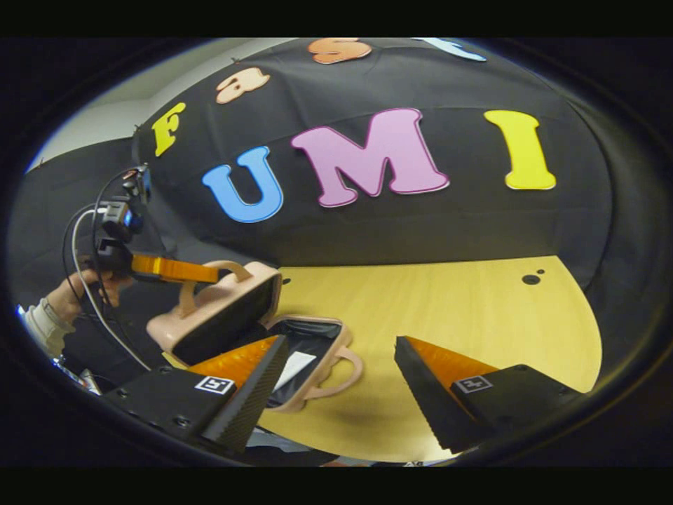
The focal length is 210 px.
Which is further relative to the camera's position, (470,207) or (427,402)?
(470,207)

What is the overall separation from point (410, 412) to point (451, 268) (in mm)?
501

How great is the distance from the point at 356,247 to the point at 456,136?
521 millimetres

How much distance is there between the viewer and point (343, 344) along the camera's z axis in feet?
1.418

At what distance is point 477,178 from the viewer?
42.2 cm

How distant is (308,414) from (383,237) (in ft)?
1.903

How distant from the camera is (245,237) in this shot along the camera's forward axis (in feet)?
2.635

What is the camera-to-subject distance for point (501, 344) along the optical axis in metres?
0.290

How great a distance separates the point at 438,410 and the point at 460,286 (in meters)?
0.545

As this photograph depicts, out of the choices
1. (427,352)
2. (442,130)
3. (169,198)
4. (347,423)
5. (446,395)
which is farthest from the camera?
(169,198)

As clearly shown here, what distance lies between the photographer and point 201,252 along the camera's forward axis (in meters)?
0.828

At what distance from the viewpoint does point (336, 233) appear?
700mm

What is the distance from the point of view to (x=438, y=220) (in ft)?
1.799

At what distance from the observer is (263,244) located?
0.824 meters

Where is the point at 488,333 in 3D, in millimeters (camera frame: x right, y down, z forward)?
(335, 190, 334)

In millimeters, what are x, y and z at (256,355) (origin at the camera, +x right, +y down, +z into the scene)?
(-49, 70, 106)

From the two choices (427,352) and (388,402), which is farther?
(388,402)
